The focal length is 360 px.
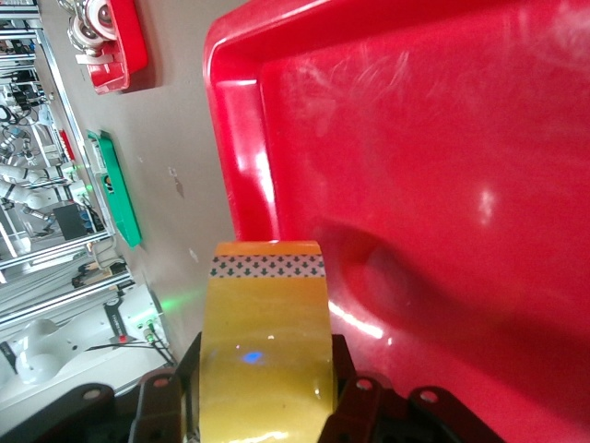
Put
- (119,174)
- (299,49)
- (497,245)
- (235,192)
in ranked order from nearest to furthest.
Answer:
(497,245) → (299,49) → (235,192) → (119,174)

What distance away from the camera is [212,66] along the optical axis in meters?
0.22

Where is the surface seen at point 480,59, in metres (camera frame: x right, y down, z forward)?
(0.061, -0.054, 0.117)

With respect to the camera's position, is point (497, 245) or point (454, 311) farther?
point (454, 311)

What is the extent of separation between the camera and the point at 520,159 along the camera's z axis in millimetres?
117

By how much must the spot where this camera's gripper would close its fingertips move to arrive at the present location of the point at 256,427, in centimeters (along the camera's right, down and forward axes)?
(-0.3, 1.1, -4.1)

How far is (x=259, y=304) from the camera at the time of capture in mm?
135

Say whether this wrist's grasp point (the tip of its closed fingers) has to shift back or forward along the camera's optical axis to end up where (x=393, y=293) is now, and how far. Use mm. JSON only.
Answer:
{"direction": "forward", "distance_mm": 28}

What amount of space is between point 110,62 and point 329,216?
53.2 centimetres

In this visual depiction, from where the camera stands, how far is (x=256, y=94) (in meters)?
0.23

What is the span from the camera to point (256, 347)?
12.7 centimetres

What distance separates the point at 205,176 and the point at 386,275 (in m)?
0.26

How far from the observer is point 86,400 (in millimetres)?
104

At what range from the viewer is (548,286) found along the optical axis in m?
0.12

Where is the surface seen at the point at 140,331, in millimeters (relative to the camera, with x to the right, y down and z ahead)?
(-525, 364, 1187)

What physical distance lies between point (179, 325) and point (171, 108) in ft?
2.14

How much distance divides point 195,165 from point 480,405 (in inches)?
13.50

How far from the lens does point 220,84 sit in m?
0.23

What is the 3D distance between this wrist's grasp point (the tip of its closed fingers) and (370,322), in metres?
0.08

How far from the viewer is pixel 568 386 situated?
0.420 feet

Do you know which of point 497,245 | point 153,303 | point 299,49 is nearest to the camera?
point 497,245

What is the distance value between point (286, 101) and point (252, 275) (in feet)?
0.40

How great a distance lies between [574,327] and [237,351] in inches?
4.57

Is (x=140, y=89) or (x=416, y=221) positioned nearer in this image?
(x=416, y=221)

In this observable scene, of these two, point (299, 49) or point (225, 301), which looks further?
point (299, 49)

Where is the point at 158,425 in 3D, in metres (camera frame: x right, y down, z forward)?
(-0.035, 0.052, 0.090)

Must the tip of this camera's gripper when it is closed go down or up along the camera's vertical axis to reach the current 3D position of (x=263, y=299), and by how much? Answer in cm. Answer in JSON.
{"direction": "up", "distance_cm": 3.1}
